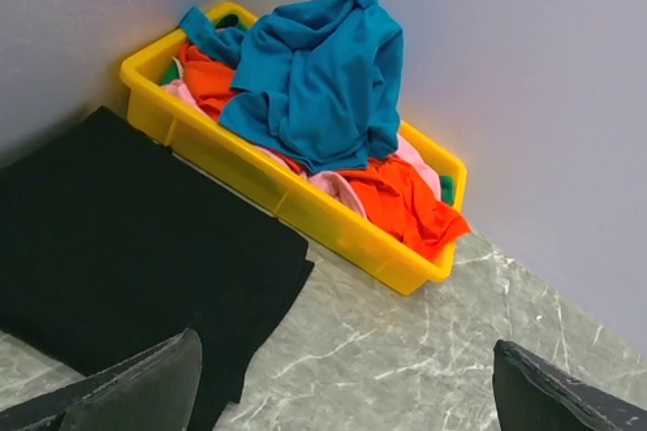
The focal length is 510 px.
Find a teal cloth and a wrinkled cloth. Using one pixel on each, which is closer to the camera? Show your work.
Teal cloth: at (316, 83), depth ≈ 49.3 cm
Wrinkled cloth: at (400, 203), depth ≈ 56.5 cm
Compare the depths: 49.3 < 56.5
Closer: teal cloth
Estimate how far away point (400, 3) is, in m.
0.599
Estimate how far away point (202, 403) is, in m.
0.360
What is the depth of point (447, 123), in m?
0.670
